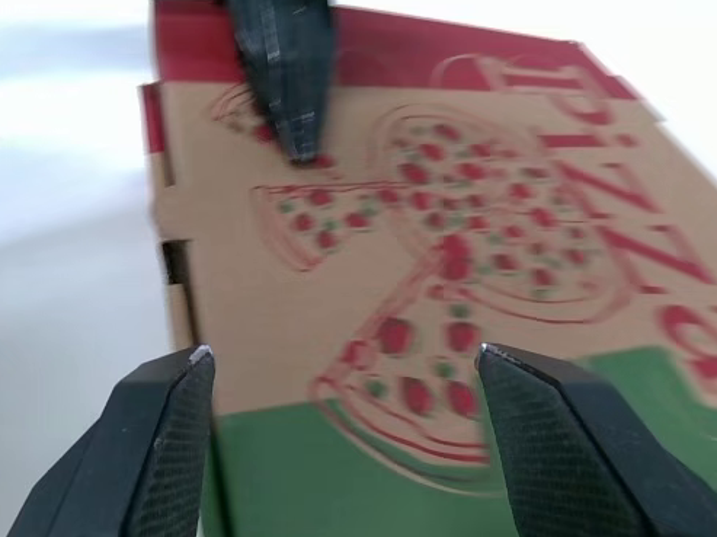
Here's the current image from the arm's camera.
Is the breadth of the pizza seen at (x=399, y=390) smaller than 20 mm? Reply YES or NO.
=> NO.
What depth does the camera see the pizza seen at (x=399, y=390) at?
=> 146 mm.
